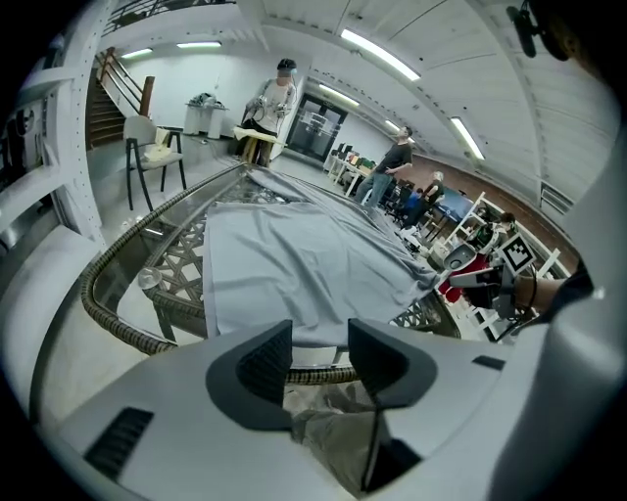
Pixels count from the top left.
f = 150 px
Input: Report the depth value at point (380, 345). I need it in inches. Reply in plain English.
Output: Measured from the camera, point (380, 345) is 2.8 inches away.
Input: how far point (326, 122) from point (380, 345)
I need it in inches. Reply in plain English.
Output: The direct distance between point (326, 122) and point (380, 345) works out to 239.1 inches.
Input: depth of point (295, 379)
I need it in inches. Reply in plain English.
Output: Judging by eye, point (295, 379) is 4.1 inches from the camera.
Input: Could you estimate how far point (336, 113) is from the camera? I need it in inches. Reply in plain English.
Output: The z-distance from the camera to point (336, 113) is 158.0 inches.
Input: Which one is deeper in the image, point (323, 367) or point (441, 163)? Reply in plain English.
Output: Checking point (441, 163) against point (323, 367), the farther from the camera turns out to be point (441, 163).
Input: Find the distance between point (247, 194) and the camera. I need it in inches. Reply in plain English.
Output: Measured from the camera, point (247, 194) is 13.0 inches away.
Input: Find out if point (326, 122) is farther than 90 inches from the camera
Output: yes
